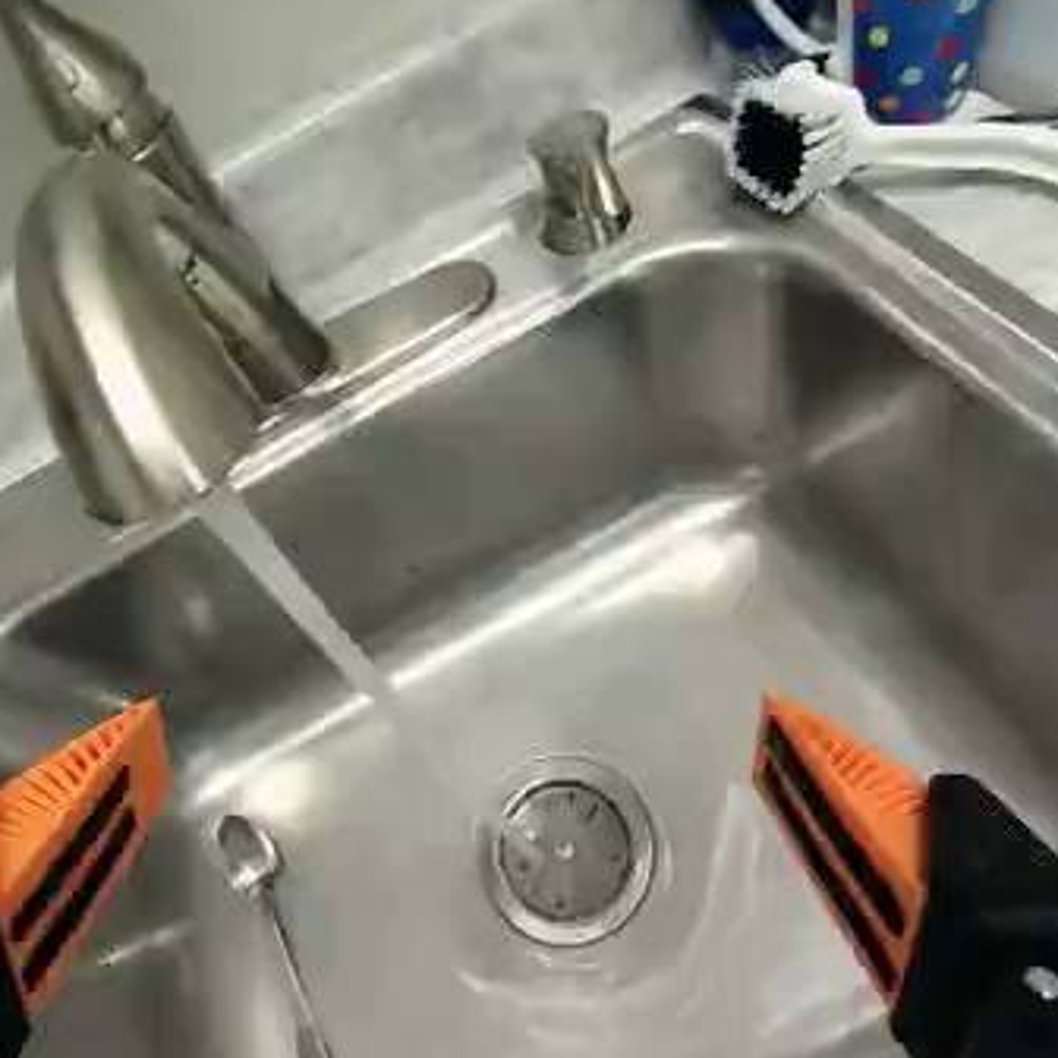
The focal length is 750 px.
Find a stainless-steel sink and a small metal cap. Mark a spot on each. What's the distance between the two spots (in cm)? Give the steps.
Stainless-steel sink: at (801, 558), depth ~ 50.2 cm
Small metal cap: at (577, 193), depth ~ 41.1 cm
Gap across the image ~ 26.0 cm
Depth gap = 50.2 - 41.1 = 9.1 cm
Distance = sqrt(gap across the image**2 + depth gap**2) = sqrt(26.0**2 + 9.1**2) = 27.5 cm
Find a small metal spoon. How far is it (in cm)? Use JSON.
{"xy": [272, 930], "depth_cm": 50.0}
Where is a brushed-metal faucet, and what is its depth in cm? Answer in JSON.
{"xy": [127, 341], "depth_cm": 18.2}
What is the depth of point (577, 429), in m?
0.479
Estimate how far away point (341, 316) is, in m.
0.455
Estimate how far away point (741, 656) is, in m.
0.500
